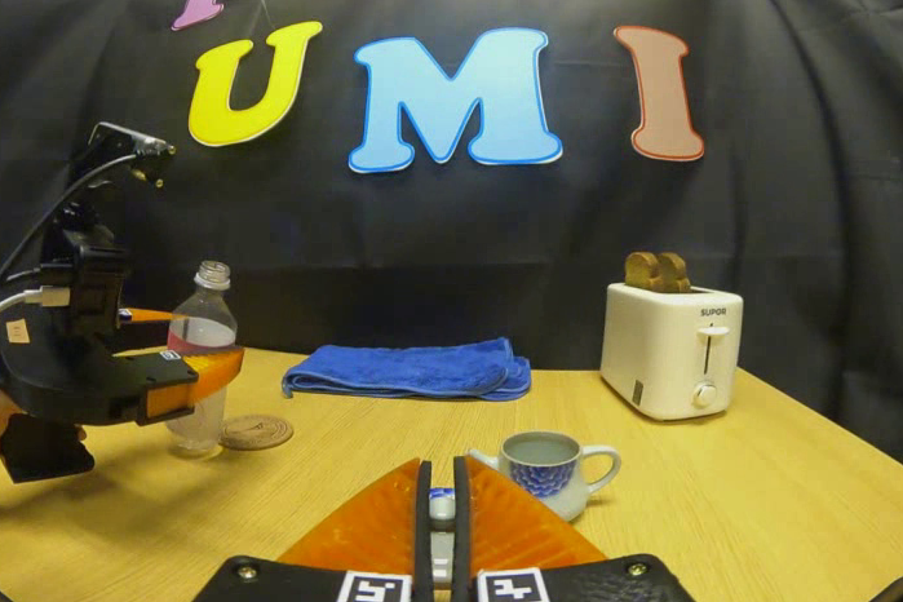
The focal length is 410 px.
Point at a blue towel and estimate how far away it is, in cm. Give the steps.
Position in the image: (478, 368)
Edge pixels: (290, 369), (530, 369)
Size in the image = 530 - 290 = 240 px
Real size: about 35.2 cm
Distance = focal length * real size / size in the image = 410 * 35.2 / 240 = 60.1 cm
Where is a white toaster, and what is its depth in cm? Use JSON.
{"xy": [668, 330], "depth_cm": 40.0}
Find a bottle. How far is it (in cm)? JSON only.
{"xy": [203, 327], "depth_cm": 29.6}
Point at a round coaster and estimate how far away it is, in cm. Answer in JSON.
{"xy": [255, 433], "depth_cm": 38.9}
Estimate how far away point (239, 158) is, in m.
0.696
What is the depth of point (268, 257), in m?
0.713
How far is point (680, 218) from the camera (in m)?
0.608
